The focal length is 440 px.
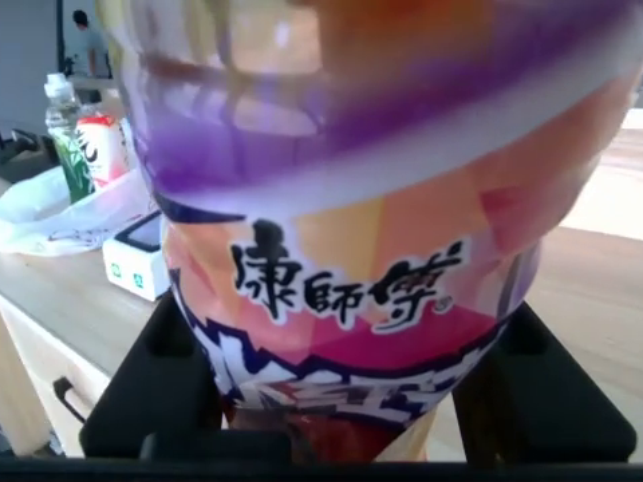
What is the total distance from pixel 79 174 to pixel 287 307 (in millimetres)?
744

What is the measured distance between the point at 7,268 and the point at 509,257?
0.688 metres

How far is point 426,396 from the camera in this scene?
7.8cm

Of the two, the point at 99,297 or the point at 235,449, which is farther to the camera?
the point at 99,297

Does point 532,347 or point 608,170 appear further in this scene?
point 608,170

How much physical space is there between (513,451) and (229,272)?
54mm

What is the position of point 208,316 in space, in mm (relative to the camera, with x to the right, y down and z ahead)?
(-18, 12, 70)

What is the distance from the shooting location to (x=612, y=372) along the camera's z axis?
0.361 meters

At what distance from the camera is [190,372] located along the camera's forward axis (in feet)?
0.260

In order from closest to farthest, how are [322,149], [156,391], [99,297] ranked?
1. [322,149]
2. [156,391]
3. [99,297]

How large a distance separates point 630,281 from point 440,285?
50.5cm

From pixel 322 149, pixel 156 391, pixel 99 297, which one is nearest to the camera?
pixel 322 149

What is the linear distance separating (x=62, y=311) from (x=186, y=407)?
1.592 ft

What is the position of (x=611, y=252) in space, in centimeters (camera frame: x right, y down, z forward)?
(33.1, 1.3, 51.8)

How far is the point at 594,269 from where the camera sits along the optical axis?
0.491m

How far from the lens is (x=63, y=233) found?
1.942ft

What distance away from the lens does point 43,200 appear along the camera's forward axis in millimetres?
709

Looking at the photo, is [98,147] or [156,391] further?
[98,147]

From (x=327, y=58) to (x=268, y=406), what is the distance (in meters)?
0.059

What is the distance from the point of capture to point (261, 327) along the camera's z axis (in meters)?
0.066

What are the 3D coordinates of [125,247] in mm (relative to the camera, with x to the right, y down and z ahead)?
(-221, 7, 486)

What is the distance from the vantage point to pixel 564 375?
8.0 centimetres

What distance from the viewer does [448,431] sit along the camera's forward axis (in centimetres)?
32.1
